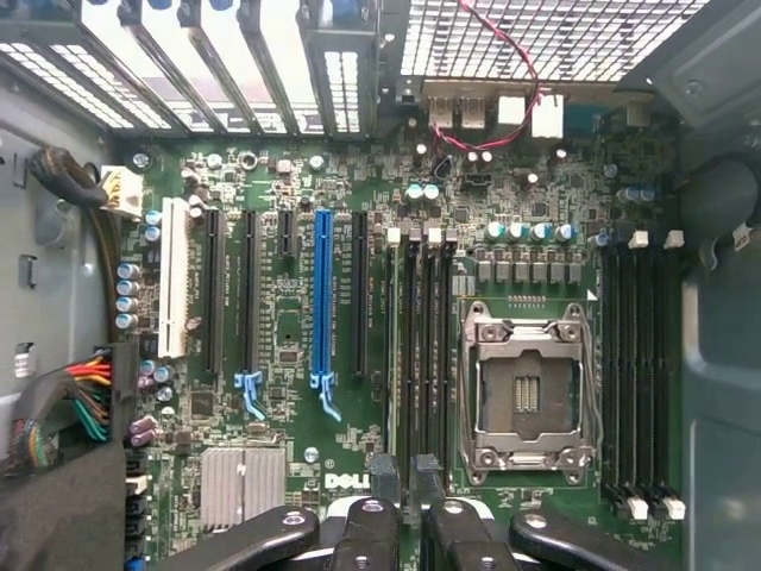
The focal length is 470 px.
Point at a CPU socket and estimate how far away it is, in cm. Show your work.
Location: (524, 381)
Endpoints: (526, 319), (526, 470)
Size in pixels = 470 - 319 = 151 px
Physical size ≈ 8.5 cm
Depth = focal length * physical size / size in pixels = 470 * 8.5 / 151 = 26.5 cm
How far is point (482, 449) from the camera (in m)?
0.263
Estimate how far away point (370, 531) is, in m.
0.087
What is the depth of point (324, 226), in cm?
26.4
